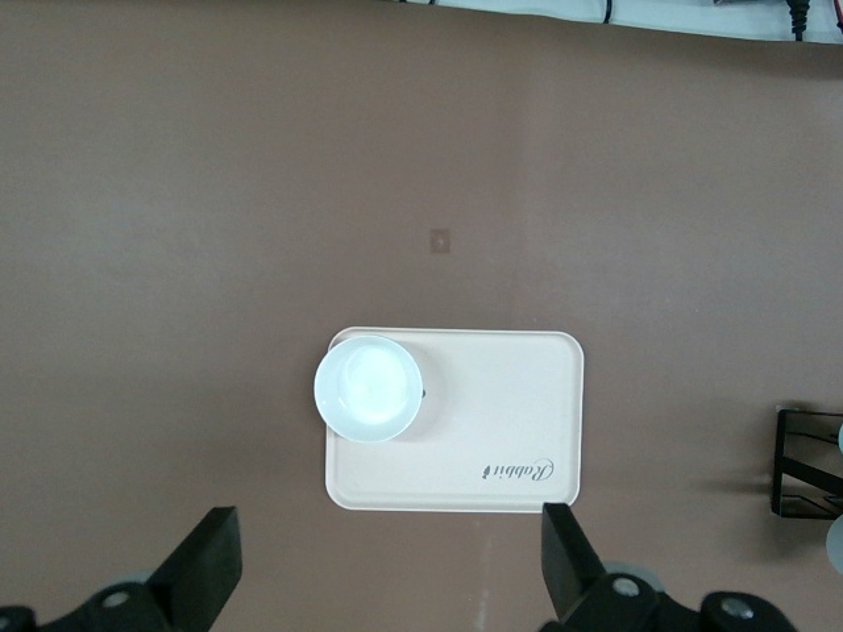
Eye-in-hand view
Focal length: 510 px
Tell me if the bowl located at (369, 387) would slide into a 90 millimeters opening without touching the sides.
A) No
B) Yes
A
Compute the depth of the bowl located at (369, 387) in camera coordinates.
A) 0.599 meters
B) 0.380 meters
A
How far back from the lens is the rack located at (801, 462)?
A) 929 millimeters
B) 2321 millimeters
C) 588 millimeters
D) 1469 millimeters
C
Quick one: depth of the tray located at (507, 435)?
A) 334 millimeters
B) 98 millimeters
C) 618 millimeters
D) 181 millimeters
C
